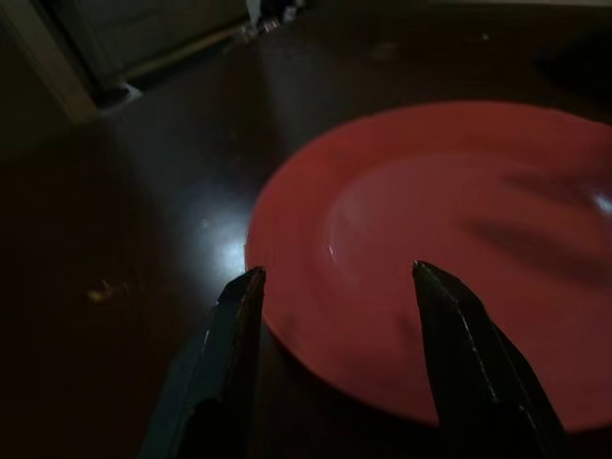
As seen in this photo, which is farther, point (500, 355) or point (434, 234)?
point (434, 234)

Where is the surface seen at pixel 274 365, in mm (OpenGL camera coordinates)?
(-16, -64, -178)

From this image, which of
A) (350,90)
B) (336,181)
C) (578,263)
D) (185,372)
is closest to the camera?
(185,372)

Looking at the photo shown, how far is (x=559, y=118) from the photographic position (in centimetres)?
24.3

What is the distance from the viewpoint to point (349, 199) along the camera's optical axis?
0.251 meters

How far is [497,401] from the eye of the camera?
0.066 metres

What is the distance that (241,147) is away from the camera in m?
0.350

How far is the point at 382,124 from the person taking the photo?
0.920 feet

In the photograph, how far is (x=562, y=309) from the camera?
0.552 feet

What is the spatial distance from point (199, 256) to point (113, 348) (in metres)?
0.071

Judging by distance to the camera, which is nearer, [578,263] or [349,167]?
[578,263]

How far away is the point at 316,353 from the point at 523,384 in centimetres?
9.8

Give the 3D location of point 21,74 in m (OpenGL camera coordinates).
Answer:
(-0.597, 0.314, -0.805)

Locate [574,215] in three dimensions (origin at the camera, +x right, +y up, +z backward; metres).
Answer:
(0.141, 0.005, -0.208)

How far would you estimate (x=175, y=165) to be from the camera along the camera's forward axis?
1.149 feet

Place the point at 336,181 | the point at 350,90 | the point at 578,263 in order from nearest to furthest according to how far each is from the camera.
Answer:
the point at 578,263 → the point at 336,181 → the point at 350,90

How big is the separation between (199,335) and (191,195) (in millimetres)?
245

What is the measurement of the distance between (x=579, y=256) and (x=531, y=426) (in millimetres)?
156

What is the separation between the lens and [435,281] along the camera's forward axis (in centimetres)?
9.8

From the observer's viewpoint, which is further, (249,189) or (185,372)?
(249,189)

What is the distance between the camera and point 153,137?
399 millimetres

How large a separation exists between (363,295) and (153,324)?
12.0 cm

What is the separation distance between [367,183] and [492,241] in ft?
0.287
